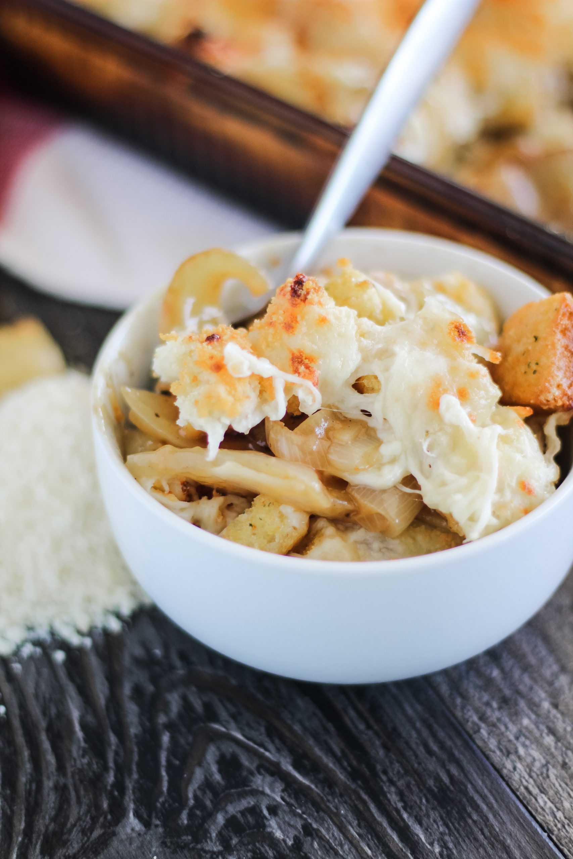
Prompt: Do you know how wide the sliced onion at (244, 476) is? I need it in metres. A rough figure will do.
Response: 0.01

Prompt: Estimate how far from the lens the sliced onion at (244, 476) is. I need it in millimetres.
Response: 273

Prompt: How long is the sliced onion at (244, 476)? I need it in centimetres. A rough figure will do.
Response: 5

